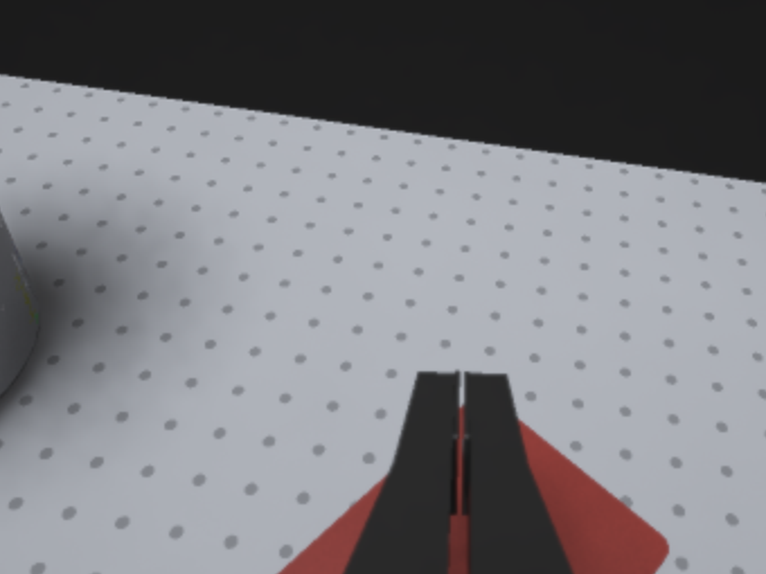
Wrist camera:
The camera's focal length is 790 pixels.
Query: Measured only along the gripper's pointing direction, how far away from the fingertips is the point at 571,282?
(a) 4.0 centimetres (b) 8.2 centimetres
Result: b
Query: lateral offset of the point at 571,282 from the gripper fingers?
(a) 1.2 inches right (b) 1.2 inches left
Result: a
